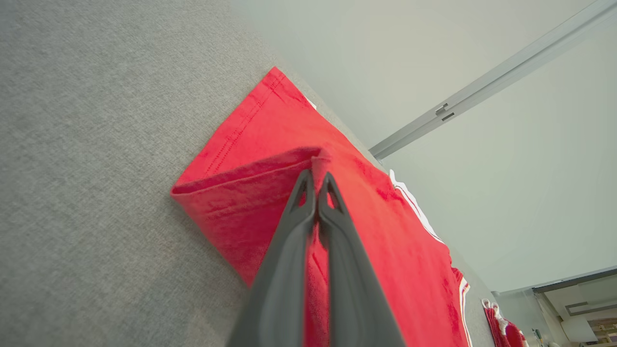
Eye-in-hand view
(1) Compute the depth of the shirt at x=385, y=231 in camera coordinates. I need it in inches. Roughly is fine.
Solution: About 11in.
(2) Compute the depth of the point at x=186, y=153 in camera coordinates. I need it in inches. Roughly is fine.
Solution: About 6in.
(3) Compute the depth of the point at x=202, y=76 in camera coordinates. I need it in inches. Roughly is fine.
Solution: About 8in.
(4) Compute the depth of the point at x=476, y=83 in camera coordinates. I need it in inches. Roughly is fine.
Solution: About 23in.
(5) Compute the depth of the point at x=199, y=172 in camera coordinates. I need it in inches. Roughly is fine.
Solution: About 6in.
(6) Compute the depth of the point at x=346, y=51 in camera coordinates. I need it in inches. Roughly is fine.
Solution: About 24in.
